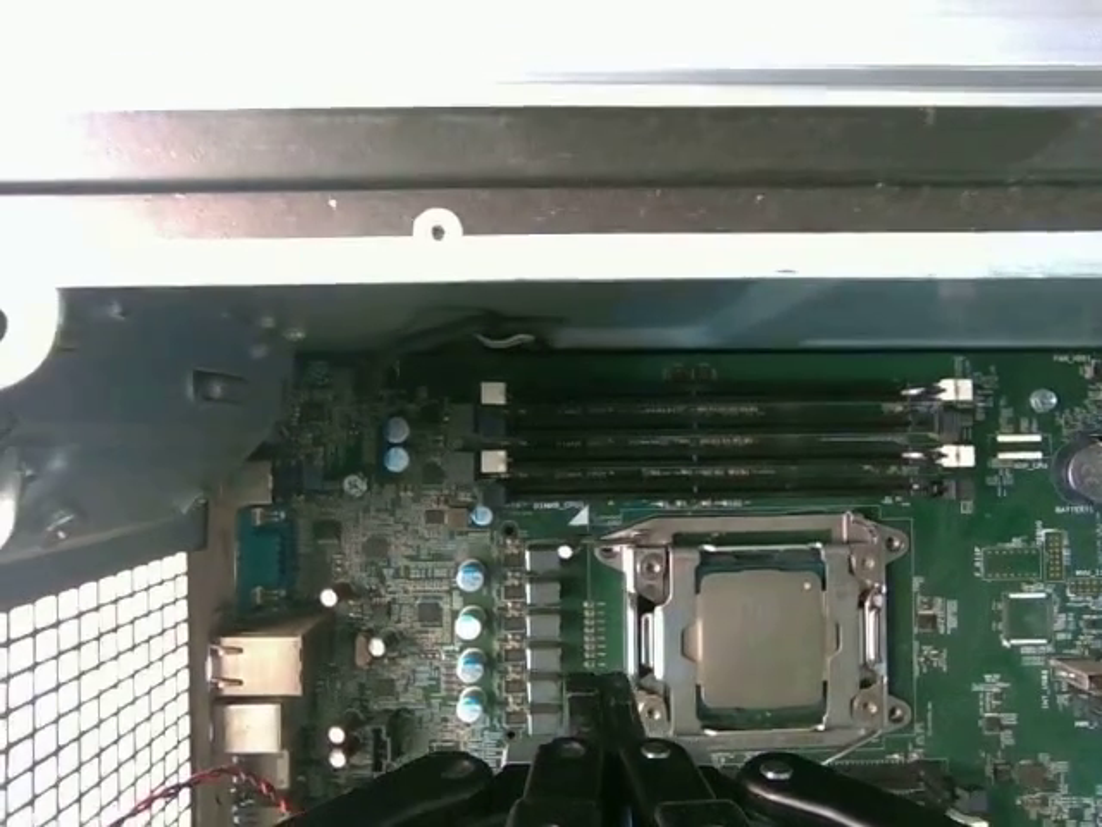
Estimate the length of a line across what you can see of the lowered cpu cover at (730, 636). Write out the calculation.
Physical span ≈ 8.5 cm
Endpoints: (623, 641), (886, 629)
Apparent span = √((886 - 623)² + (641 - 629)²) = 263 px
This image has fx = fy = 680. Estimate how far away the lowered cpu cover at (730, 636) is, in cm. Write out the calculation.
Distance from the camera = focal length × physical span / apparent span = 680 × 8.5 / 263 = 22.0 cm
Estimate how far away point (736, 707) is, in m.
0.21
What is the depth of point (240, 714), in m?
0.19
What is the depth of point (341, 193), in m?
0.07
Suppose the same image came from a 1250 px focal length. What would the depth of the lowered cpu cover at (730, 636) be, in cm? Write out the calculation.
Distance from the camera = focal length × physical span / apparent span = 1250 × 8.5 / 263 = 40.4 cm
